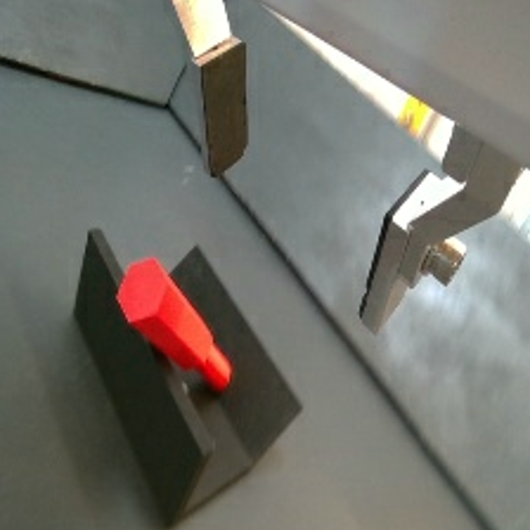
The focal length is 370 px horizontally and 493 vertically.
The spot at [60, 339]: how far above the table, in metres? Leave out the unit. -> 0.000
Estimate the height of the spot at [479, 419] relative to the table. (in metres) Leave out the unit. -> 0.039
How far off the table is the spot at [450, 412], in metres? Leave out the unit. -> 0.028
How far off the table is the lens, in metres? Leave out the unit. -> 0.174
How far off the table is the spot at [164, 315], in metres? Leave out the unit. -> 0.076
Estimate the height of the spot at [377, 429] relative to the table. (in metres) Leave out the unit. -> 0.000
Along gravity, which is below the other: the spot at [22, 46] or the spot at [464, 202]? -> spot at [22, 46]
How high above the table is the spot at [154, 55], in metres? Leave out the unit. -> 0.043
